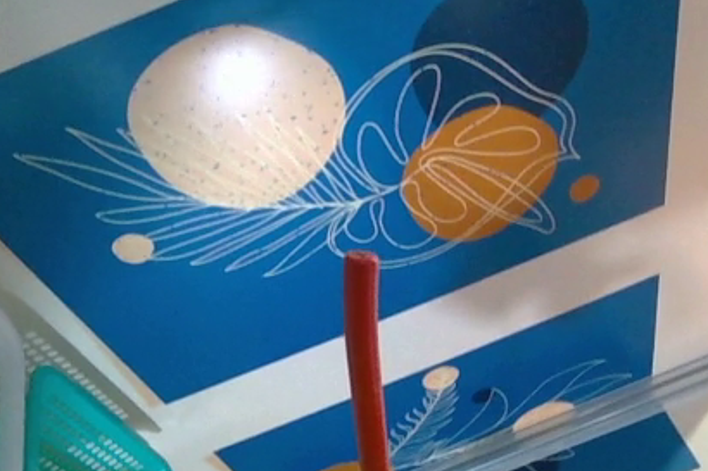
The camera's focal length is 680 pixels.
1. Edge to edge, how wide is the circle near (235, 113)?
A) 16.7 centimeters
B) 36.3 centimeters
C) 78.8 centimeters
A
